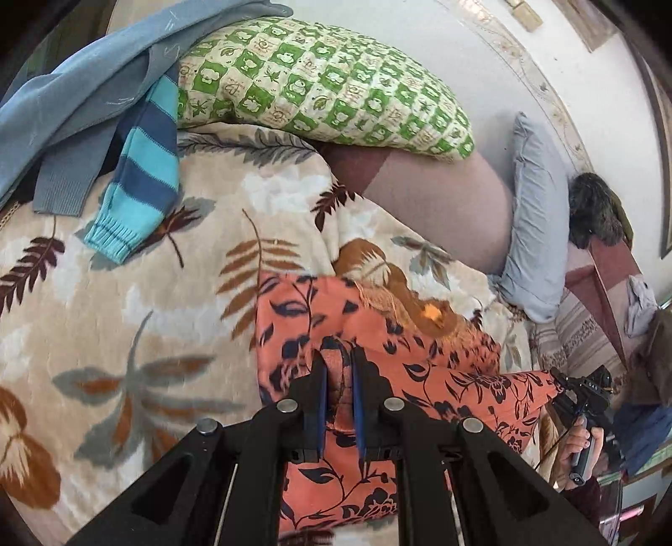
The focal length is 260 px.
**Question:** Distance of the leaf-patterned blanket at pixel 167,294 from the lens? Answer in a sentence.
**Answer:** I'd say 197 millimetres.

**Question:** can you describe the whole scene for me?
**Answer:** a black gripper is reaching over a bed or couch covered with a leaf-patterned blanket, with an orange floral cloth lying in front of it. there are pillows along the back and some blue knitwear at the upper left. on the right, a hand is holding another black device near the end of the cloth.

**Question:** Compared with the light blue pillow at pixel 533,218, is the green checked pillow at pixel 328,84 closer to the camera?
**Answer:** yes

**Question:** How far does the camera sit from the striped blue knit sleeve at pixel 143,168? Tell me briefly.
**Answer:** 208 millimetres or so.

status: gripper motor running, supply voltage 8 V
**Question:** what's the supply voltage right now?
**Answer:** the supply voltage is 8 V.

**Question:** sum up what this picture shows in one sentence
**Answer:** a gripper is handling an orange floral cloth on a leaf-patterned blanket, with pillows and clothes around it.

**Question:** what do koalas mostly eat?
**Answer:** koalas mostly eat eucalyptus leaves.

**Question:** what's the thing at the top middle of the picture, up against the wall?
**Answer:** a green and white checked pillow

